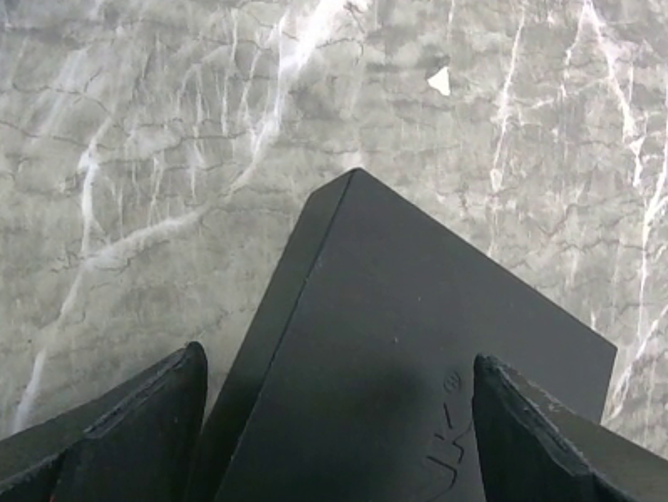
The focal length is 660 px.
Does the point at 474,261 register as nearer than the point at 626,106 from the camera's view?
Yes

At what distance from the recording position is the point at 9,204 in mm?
143

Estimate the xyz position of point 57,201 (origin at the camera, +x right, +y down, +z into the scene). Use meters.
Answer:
(-0.061, -0.011, 0.147)

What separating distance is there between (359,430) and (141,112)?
9.1cm

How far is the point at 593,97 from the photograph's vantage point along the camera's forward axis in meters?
0.247

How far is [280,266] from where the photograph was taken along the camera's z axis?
0.162 meters

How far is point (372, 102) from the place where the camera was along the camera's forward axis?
19.5 cm

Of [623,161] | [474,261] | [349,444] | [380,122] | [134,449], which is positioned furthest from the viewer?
[623,161]

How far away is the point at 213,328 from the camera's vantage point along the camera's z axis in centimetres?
15.9

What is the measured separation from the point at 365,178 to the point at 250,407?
2.33 inches

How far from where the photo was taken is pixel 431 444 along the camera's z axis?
151 mm

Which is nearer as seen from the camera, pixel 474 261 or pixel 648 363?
pixel 474 261

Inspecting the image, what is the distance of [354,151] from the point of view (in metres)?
0.188

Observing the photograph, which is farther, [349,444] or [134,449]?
[349,444]

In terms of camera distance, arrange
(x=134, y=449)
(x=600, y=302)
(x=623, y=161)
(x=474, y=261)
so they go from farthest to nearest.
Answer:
1. (x=623, y=161)
2. (x=600, y=302)
3. (x=474, y=261)
4. (x=134, y=449)

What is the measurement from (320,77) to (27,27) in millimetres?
74

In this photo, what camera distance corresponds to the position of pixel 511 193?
0.216 metres

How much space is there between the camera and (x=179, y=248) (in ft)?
0.520

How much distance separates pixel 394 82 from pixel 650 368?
0.459ft

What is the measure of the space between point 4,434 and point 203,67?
98mm

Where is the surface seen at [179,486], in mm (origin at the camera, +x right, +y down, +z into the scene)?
(-31, 47, 130)

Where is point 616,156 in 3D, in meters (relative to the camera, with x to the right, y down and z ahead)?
(0.108, -0.036, 0.247)

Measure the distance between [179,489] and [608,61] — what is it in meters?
0.223
